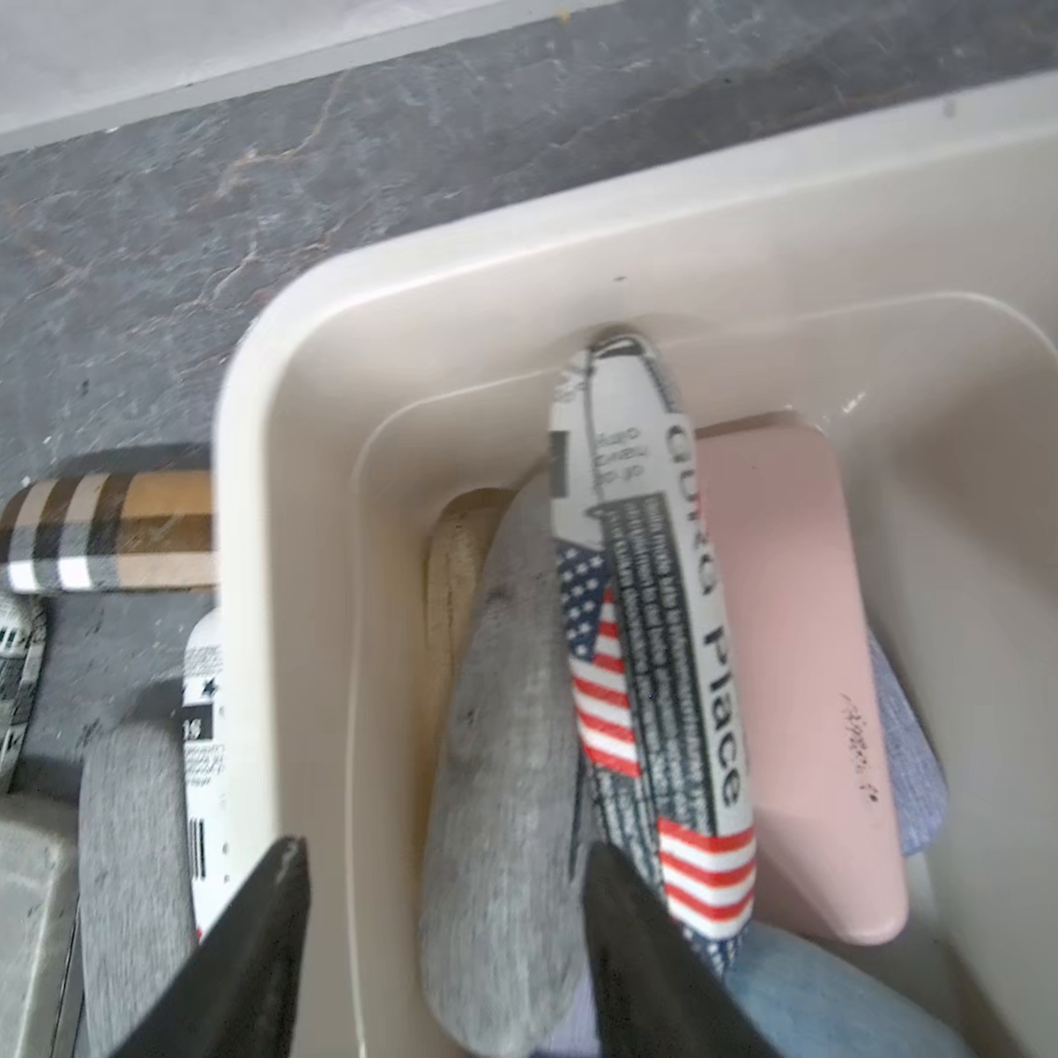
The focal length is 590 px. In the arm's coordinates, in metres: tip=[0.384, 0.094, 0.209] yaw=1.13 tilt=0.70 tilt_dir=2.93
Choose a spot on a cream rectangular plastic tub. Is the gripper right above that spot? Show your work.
Cream rectangular plastic tub: pixel (1016, 277)
Spot straight below the gripper: (504, 785)
Gap right in the image ≈ 0.132 m
Gap up in the image ≈ 0.120 m
Image right, in the arm's axes = (cos(yaw), sin(yaw)) = (cos(1.13), sin(1.13)) = (0.427, 0.904)
Image up, in the arm's axes = (-sin(yaw), cos(yaw)) = (-0.904, 0.427)
Move = gap right × image right + gap up × image up = 0.132 × (0.427, 0.904) + 0.120 × (-0.904, 0.427) = (-0.052, 0.171) m
Goal = tip + move = (0.384, 0.094) + (-0.052, 0.171) = (0.332, 0.265) m
Distance to move = √((-0.052)² + 0.171²) = 0.179 m
Lined up (within 0.02 m)? 0.179 ≥ 0.02, so no
